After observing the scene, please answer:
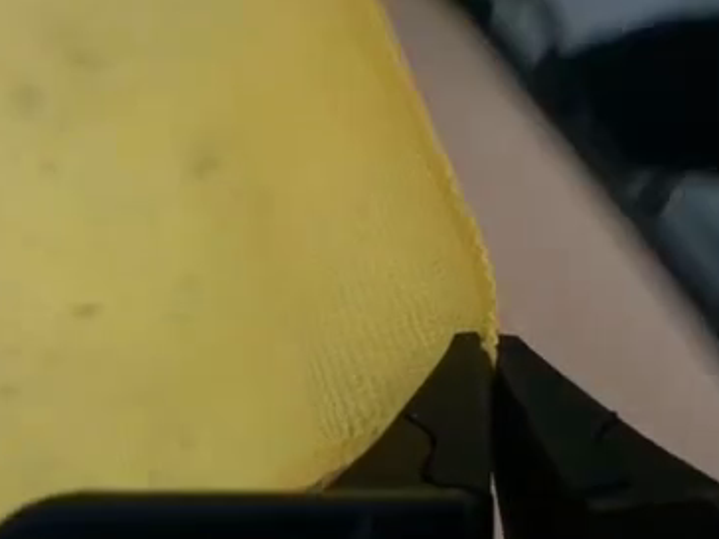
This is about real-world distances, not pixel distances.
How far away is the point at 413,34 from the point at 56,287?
0.154 meters

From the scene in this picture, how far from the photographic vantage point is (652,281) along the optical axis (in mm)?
205

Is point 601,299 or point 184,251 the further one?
point 601,299

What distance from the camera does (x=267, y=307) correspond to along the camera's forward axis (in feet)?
0.504

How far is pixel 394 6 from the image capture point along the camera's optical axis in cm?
24.8

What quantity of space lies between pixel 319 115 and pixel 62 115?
69mm

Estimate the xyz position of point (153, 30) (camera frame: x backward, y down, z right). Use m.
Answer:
(-0.186, -0.067, -0.057)

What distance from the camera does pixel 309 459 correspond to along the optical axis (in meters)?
0.136

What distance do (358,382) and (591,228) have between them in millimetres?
116

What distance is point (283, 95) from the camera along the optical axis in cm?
17.3

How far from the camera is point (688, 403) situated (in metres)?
0.185

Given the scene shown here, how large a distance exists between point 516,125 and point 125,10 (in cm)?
13.2

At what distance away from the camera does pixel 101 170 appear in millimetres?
174

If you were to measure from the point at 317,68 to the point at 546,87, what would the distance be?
0.351ft

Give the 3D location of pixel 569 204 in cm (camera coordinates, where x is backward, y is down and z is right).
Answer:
(-21.6, -2.3, 7.4)

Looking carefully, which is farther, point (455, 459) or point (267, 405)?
point (267, 405)

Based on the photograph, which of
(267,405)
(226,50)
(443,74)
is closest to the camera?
(267,405)

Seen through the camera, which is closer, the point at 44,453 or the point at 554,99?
the point at 44,453

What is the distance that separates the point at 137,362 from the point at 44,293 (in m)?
0.030

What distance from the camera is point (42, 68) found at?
0.185 metres

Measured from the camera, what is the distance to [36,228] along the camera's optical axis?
0.170m

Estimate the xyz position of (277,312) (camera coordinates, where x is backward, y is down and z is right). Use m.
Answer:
(-0.152, 0.010, -0.018)

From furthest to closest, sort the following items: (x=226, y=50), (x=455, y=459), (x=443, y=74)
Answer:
(x=443, y=74) > (x=226, y=50) > (x=455, y=459)
